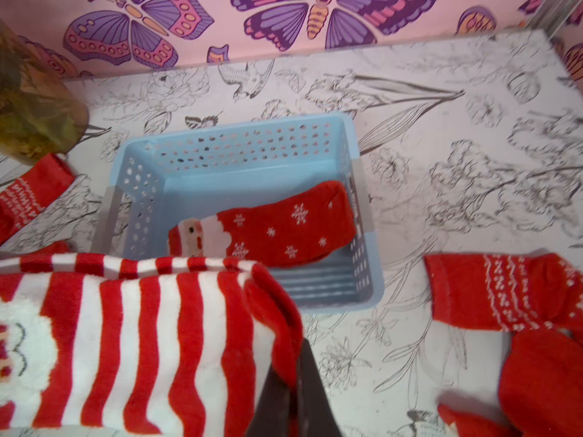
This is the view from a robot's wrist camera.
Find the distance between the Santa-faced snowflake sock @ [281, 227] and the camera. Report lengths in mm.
315 mm
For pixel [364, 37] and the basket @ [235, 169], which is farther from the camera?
pixel [364, 37]
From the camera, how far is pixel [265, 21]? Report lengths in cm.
45 cm
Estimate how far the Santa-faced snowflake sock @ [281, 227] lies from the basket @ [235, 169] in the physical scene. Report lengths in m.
0.12 m
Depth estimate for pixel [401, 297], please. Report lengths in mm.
294 mm
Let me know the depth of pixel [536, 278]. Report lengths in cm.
28 cm
